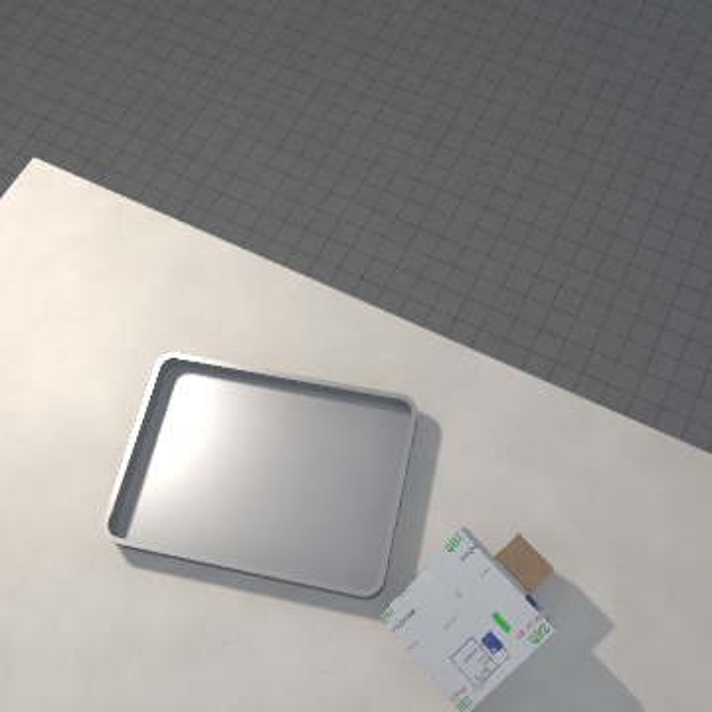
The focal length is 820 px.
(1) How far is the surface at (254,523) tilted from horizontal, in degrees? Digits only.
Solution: 0
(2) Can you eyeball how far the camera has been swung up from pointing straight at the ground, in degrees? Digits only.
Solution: 24
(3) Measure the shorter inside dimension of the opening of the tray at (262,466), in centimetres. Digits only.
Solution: 17.9
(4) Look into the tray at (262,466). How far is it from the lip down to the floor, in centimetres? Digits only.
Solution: 2.1
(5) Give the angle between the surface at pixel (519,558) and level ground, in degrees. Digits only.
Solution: 0
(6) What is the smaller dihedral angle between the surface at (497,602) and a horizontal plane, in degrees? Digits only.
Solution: 35
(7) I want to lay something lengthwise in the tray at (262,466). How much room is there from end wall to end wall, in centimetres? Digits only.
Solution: 25.0
